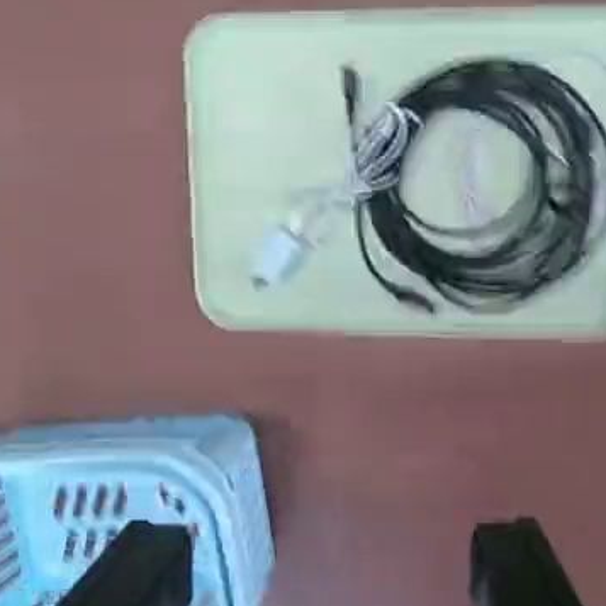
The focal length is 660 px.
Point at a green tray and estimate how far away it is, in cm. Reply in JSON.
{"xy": [238, 150], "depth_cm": 57.1}
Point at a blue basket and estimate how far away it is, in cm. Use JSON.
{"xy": [34, 540], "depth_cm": 67.0}
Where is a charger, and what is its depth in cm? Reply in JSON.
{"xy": [284, 252], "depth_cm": 58.5}
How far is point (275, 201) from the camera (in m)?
0.577
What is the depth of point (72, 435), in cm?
58.3
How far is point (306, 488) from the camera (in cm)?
63.2
